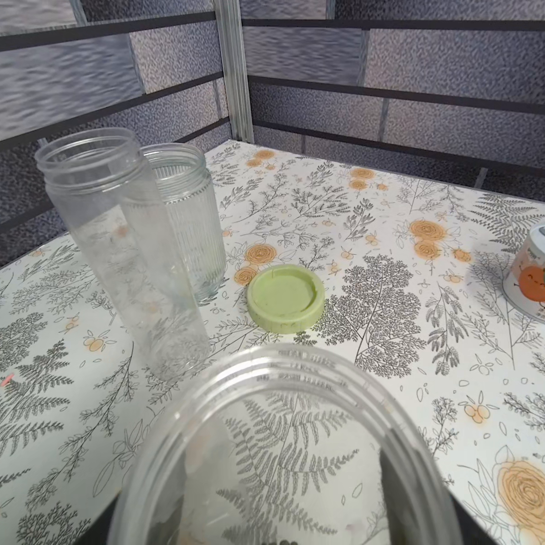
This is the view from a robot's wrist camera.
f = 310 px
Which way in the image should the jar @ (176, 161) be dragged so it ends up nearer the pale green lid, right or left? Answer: Right.
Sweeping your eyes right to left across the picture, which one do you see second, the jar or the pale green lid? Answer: The jar.
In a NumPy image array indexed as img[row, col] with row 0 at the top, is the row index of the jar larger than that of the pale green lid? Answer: No.
